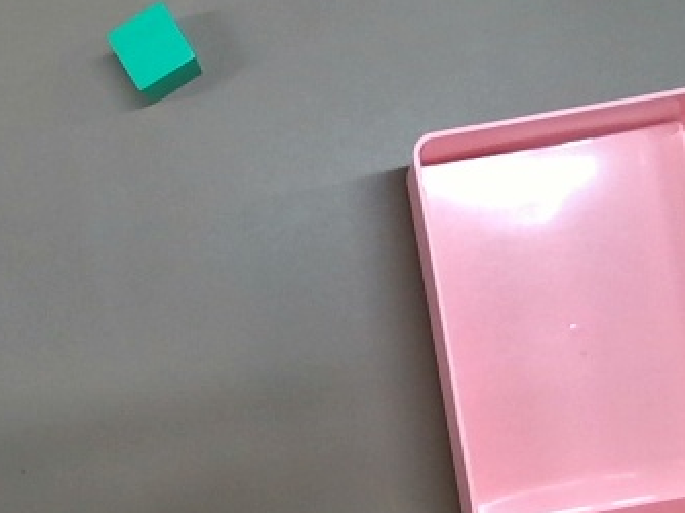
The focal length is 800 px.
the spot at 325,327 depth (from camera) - 63.4 centimetres
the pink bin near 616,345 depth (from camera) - 64.8 centimetres
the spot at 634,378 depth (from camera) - 64.8 centimetres
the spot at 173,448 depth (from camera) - 62.5 centimetres
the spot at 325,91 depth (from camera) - 63.3 centimetres
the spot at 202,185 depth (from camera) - 62.7 centimetres
